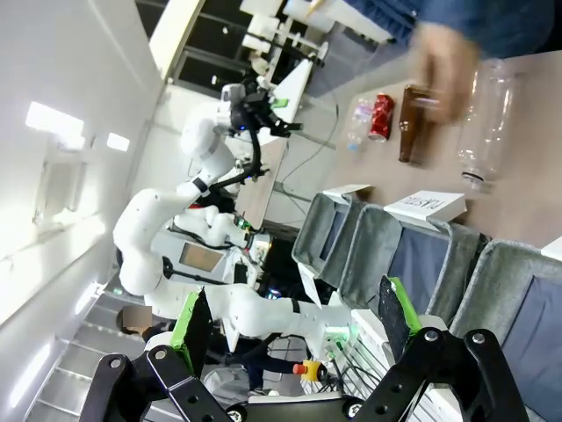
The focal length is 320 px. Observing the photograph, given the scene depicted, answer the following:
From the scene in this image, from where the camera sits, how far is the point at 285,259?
7.115 feet

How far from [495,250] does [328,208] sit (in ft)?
2.233

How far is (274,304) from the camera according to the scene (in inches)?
37.47

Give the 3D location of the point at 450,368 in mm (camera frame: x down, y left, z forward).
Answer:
(47, -53, 82)

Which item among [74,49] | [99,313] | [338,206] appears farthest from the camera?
[99,313]

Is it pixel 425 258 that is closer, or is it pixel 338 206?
pixel 425 258

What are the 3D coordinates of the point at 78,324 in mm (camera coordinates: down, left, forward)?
(1503, 2846, 3689)

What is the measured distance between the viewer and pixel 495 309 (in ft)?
1.179

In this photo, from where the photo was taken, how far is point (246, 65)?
199.01 inches

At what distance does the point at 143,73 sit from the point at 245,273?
3.726 metres

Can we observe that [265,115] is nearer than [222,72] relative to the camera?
Yes

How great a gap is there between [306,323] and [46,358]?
3435 mm

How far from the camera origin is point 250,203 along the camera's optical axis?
2.434 meters

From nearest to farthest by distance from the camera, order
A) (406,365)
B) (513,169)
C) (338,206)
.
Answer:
1. (406,365)
2. (513,169)
3. (338,206)

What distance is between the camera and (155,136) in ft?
16.977

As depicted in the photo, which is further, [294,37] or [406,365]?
[294,37]

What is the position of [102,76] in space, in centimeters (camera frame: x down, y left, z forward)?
(-158.1, 201.4, 296.7)

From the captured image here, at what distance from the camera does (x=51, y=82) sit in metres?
2.039

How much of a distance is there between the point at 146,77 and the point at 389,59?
3641mm

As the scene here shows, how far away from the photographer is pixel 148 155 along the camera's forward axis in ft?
17.124

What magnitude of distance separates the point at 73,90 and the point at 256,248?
2.359 metres

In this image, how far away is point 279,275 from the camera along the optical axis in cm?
216.1

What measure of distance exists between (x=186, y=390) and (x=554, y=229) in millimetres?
477
